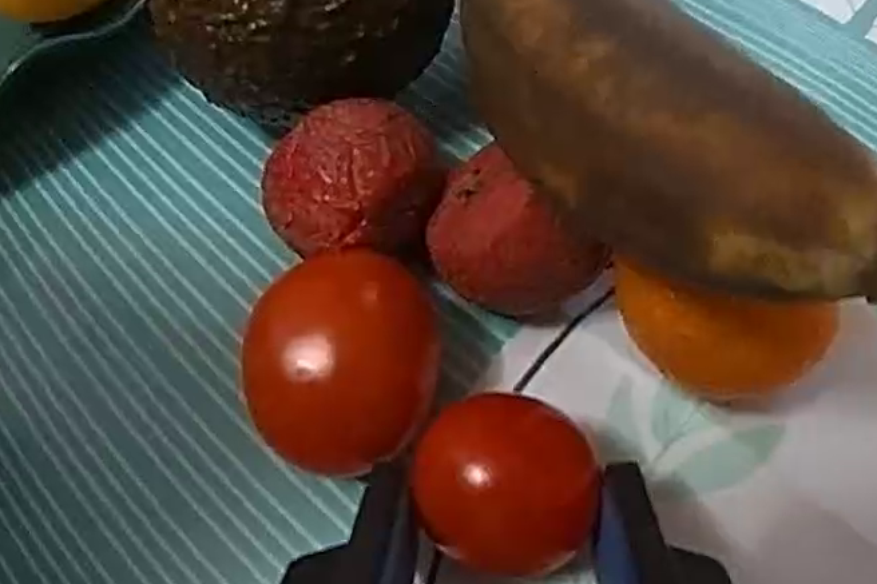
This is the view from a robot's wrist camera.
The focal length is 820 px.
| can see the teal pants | no |
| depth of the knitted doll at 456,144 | no knitted doll visible |
